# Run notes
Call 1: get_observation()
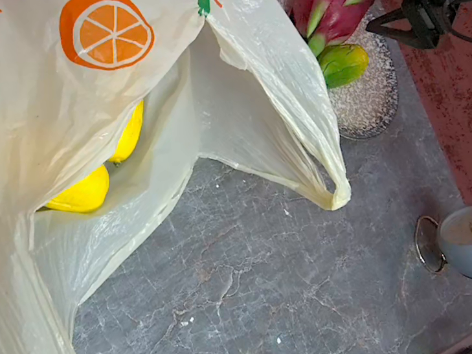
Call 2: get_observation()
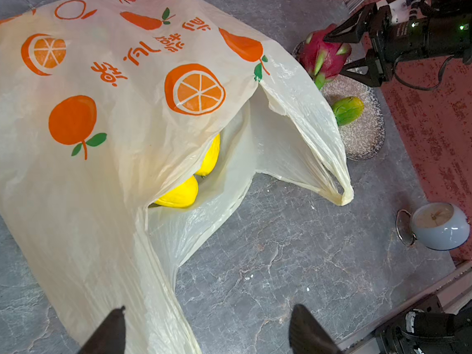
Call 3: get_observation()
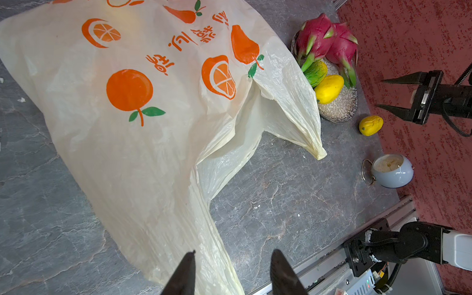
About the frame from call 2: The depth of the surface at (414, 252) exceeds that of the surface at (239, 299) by 243 mm.
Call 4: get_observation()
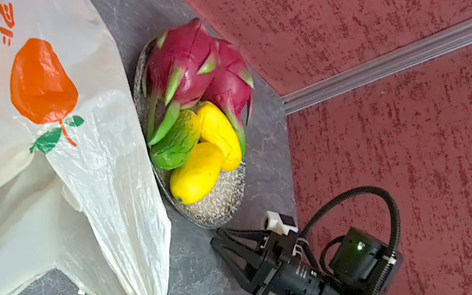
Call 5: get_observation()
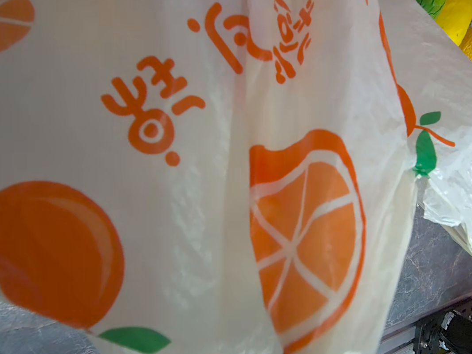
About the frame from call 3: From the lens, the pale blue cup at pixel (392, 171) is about 521 mm away.
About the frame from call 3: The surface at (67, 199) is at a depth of 238 mm.
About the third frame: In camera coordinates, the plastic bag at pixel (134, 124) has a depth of 183 mm.
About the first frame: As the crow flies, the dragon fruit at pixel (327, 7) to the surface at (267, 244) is 280 mm.
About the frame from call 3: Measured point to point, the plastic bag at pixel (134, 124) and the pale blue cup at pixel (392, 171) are 604 mm apart.
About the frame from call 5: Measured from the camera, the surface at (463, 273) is 524 mm away.
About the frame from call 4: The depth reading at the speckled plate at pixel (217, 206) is 566 mm.
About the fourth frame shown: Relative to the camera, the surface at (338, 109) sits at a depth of 1029 mm.
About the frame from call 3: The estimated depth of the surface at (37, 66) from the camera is 172 mm.
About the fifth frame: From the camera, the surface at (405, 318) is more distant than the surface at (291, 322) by 389 mm.
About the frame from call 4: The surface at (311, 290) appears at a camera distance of 515 mm.
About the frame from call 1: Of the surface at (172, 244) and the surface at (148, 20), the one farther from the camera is the surface at (172, 244).
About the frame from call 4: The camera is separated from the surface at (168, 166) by 485 mm.
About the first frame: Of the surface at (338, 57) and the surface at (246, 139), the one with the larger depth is the surface at (338, 57).
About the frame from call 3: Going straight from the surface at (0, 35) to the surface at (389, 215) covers 824 mm.
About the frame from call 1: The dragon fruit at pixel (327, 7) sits 558 mm from the camera.
